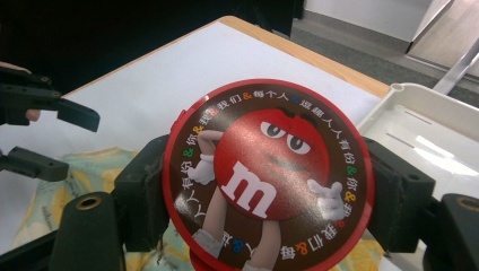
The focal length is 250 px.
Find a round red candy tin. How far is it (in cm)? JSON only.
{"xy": [268, 182], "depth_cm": 7.3}
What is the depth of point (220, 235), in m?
0.07
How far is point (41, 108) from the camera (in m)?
0.24
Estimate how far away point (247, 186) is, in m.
0.07
